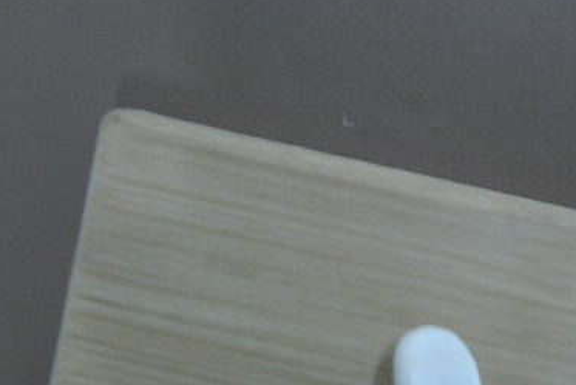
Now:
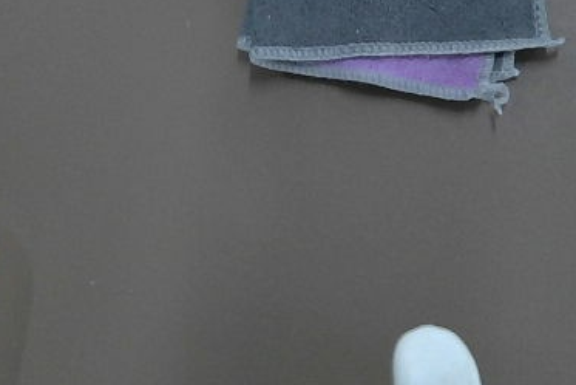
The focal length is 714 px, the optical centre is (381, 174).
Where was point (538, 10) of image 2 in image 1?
out of view
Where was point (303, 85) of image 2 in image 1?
out of view
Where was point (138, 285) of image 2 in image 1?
out of view
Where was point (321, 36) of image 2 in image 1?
out of view
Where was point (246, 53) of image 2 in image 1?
out of view
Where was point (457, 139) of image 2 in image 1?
out of view
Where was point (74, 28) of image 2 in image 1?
out of view
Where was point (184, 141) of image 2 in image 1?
out of view
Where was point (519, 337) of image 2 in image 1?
out of view
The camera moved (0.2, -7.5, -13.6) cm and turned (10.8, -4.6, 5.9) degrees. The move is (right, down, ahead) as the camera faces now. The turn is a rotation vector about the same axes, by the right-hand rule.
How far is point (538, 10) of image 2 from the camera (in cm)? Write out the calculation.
In image 1: out of view, so can't triangulate
Depth by eye ~ 30.9 cm
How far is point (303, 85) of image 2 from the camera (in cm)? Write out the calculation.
In image 1: out of view, so can't triangulate
Depth by eye ~ 32.2 cm
